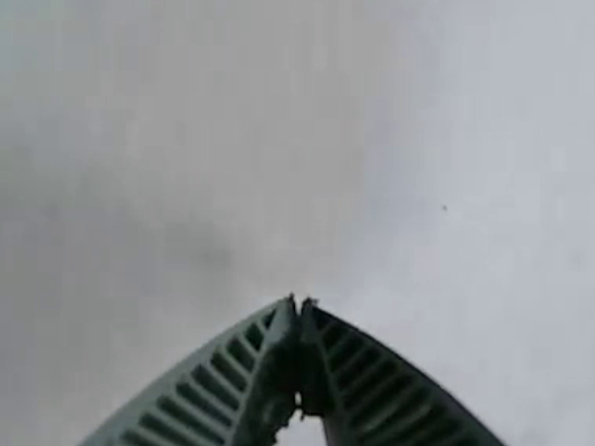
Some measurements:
**distance camera point (503,84)
Use centimeters.**
Approximately 12.3 cm

**Checking: how far is point (594,310) from my camera right now in centimeters?**
Approximately 12.9 cm

**Work out how far point (284,165) is from point (503,84). Use centimeters.**
Approximately 4.1 cm

